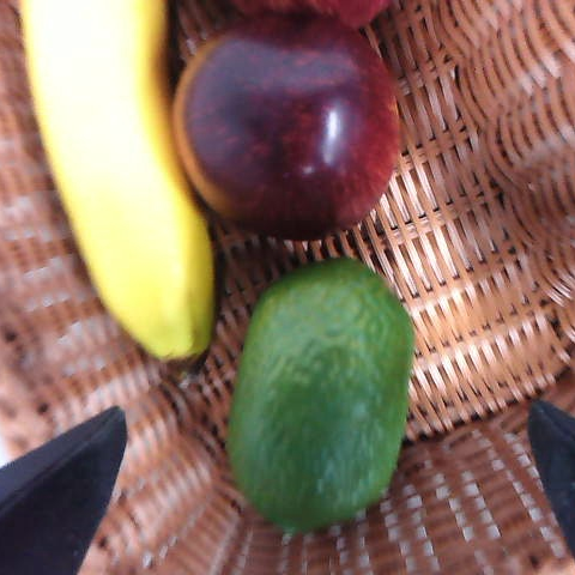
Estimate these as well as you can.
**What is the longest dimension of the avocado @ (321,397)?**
A ruler laid along the avocado @ (321,397) would read about 79mm.

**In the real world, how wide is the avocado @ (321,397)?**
Width-wise, the avocado @ (321,397) comes in at 51mm.

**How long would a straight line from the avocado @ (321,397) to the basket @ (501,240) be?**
The Euclidean distance from the avocado @ (321,397) to the basket @ (501,240) measures 88mm.

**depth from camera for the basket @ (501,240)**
The camera is separated from the basket @ (501,240) by 186mm.

